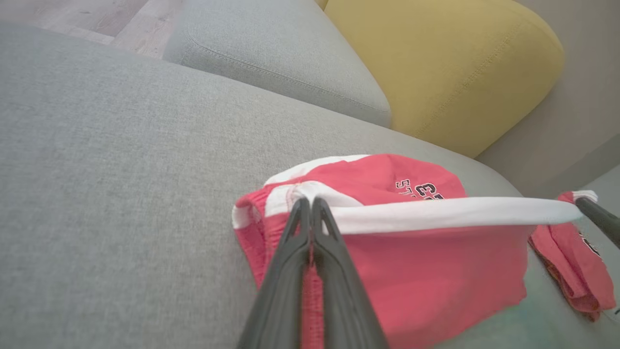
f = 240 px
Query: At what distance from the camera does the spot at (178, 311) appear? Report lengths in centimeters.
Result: Roughly 12.9 centimeters from the viewpoint.
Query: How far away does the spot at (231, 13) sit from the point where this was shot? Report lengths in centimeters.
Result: 52.4 centimeters, roughly.
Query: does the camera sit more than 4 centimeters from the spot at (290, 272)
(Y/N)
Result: Y.
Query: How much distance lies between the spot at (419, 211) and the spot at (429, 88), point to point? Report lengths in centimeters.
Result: Close to 62.1 centimeters.
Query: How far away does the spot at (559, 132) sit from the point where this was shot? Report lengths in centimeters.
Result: About 60.1 centimeters from the camera.
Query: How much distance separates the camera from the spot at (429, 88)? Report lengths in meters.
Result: It's roughly 0.616 meters from the lens.
